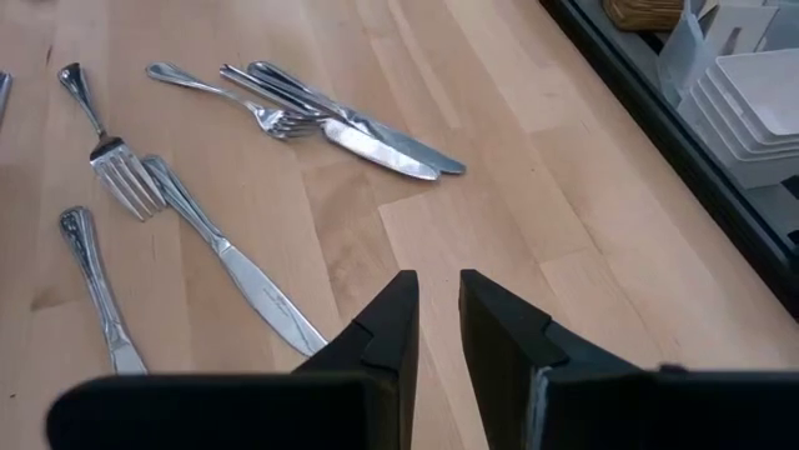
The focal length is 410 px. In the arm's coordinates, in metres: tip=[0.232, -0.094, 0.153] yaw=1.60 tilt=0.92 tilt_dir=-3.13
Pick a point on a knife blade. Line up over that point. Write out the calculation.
Knife blade: at (262, 69)
Going straight down, the gripper lands at: (410, 393)
Error right in the image ≈ -0.131 m
Error up in the image ≈ 0.267 m
Image right, in the arm's axes = (cos(yaw), sin(yaw)) = (cos(1.60), sin(1.60)) = (-0.029, 1.000)
Image up, in the arm's axes = (-sin(yaw), cos(yaw)) = (-1.000, -0.029)
Move = error right * image right + error up * image up = -0.131 * (-0.029, 1.000) + 0.267 * (-1.000, -0.029) = (-0.263, -0.139) m
Goal = tip + move = (0.232, -0.094) + (-0.263, -0.139) = (-0.031, -0.233) m
Length of the move = sqrt((-0.263)^2 + (-0.139)^2) = 0.297 m
Lined up before the move (within 0.02 m)? 0.297 >= 0.02, so no
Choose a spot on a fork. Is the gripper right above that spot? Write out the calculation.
Fork: at (122, 175)
Going straight down, the gripper lands at: (410, 393)
Error right in the image ≈ -0.209 m
Error up in the image ≈ 0.141 m
Image right, in the arm's axes = (cos(yaw), sin(yaw)) = (cos(1.60), sin(1.60)) = (-0.029, 1.000)
Image up, in the arm's axes = (-sin(yaw), cos(yaw)) = (-1.000, -0.029)
Move = error right * image right + error up * image up = -0.209 * (-0.029, 1.000) + 0.141 * (-1.000, -0.029) = (-0.135, -0.213) m
Goal = tip + move = (0.232, -0.094) + (-0.135, -0.213) = (0.097, -0.307) m
Length of the move = sqrt((-0.135)^2 + (-0.213)^2) = 0.252 m
Lined up (within 0.02 m)? 0.252 >= 0.02, so no
